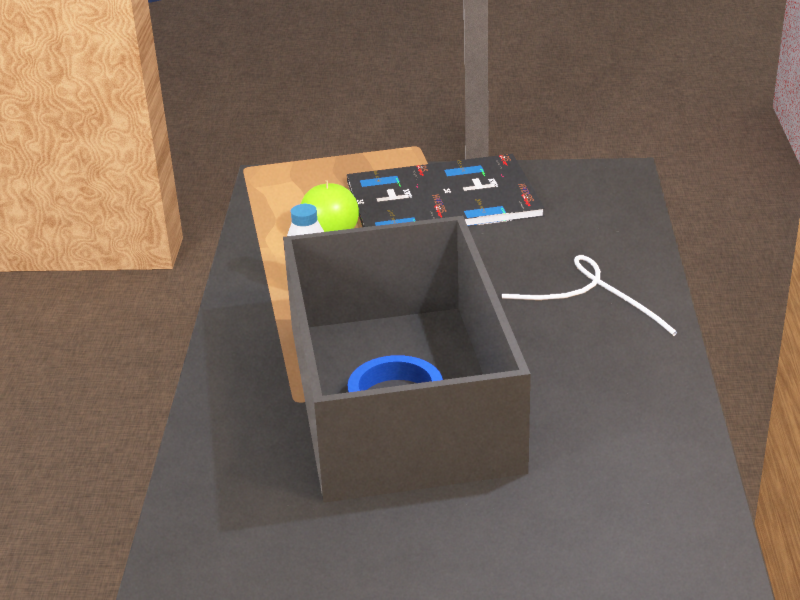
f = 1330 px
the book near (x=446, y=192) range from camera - 6ft.
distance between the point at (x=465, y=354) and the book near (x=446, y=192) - 1ft.
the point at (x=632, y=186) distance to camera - 6ft.
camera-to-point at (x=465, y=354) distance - 5ft.
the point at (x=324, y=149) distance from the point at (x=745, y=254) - 4ft.
